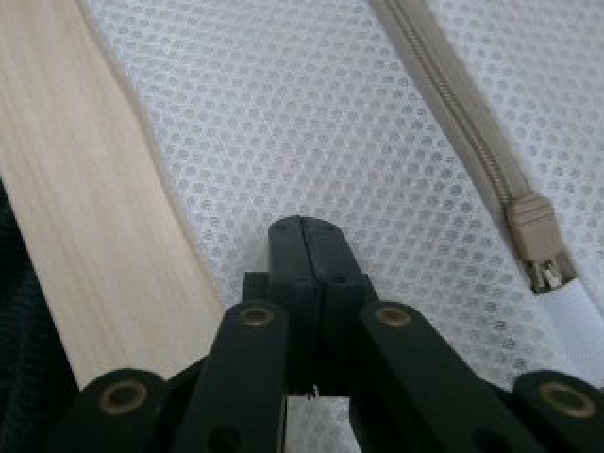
grip width for the zipper slider at (x=531, y=219)	11 millimetres.
true length of the zipper slider at (x=531, y=219)	25 millimetres.
distance from camera to the zipper slider at (x=531, y=219)	107 millimetres.
